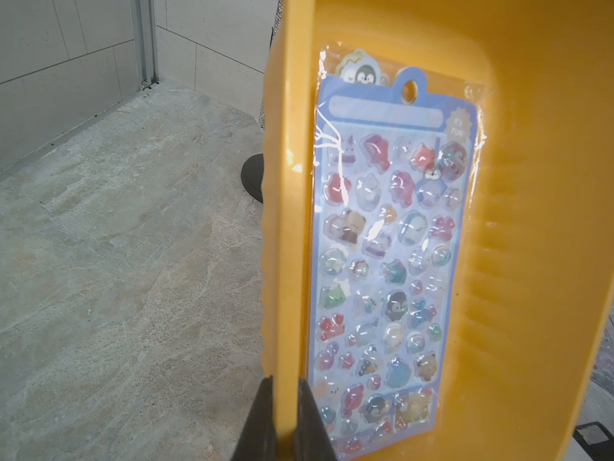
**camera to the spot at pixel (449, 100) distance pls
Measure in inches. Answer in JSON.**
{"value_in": 5.7}

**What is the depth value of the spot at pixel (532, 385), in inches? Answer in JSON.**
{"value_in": 6.1}

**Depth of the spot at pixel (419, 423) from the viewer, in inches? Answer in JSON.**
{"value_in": 6.6}

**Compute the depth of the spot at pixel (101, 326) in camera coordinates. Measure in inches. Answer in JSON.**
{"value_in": 8.4}

